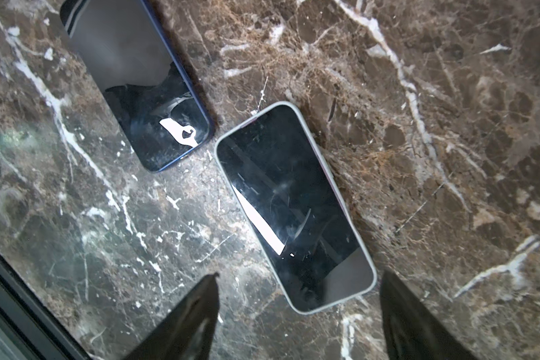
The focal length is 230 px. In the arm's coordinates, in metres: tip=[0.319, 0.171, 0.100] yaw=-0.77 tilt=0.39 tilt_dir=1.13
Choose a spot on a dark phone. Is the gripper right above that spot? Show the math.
Dark phone: at (113, 29)
Going straight down, the gripper lands at: (310, 216)
Error right in the picture ≈ -0.157 m
Error up in the picture ≈ 0.137 m
Picture right, in the arm's axes = (cos(yaw), sin(yaw)) = (cos(-0.77), sin(-0.77)) = (0.718, -0.696)
Picture up, in the arm's axes = (-sin(yaw), cos(yaw)) = (0.696, 0.718)
Move = error right × picture right + error up × picture up = -0.157 × (0.718, -0.696) + 0.137 × (0.696, 0.718) = (-0.017, 0.208) m
Target = tip + move = (0.319, 0.171) + (-0.017, 0.208) = (0.302, 0.379) m
Distance to move = √((-0.017)² + 0.208²) = 0.209 m
Lined up (within 0.02 m)? 0.209 ≥ 0.02, so no
